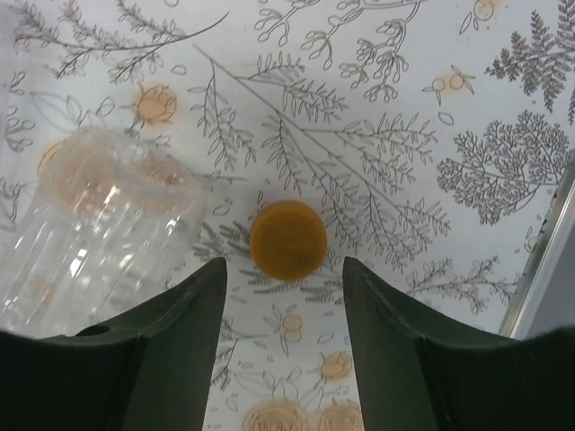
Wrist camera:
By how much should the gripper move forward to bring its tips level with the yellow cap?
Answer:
0.9 inches.
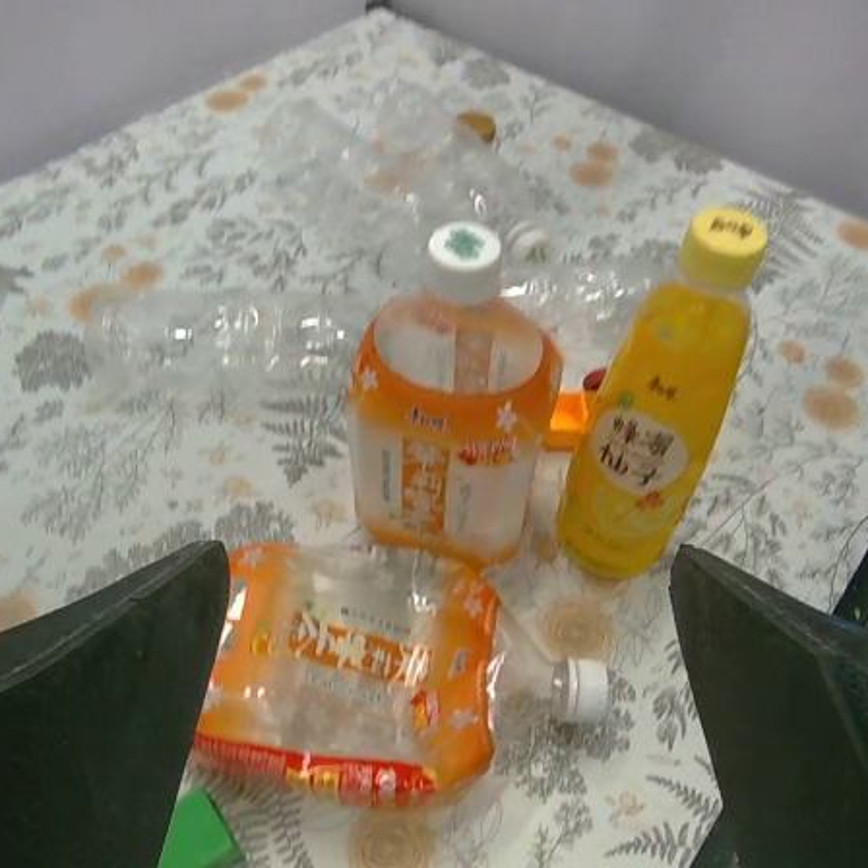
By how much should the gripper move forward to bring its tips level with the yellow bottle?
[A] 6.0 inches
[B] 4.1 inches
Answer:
A
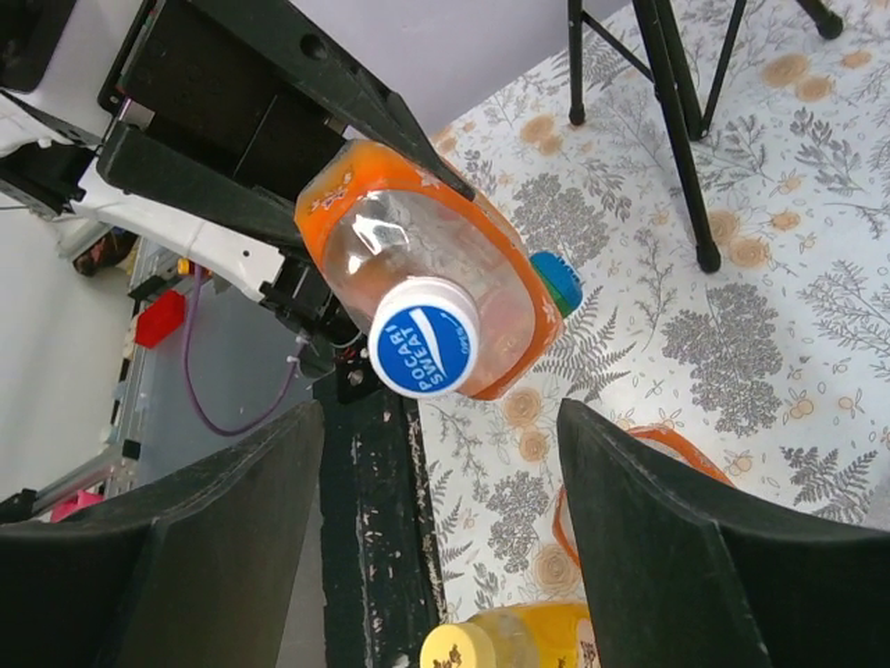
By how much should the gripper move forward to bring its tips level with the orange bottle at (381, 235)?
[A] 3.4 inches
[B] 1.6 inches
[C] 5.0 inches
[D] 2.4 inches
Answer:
D
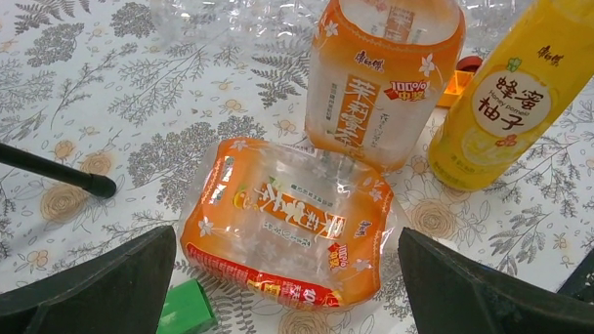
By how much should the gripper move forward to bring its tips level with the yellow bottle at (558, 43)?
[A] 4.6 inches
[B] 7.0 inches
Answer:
A
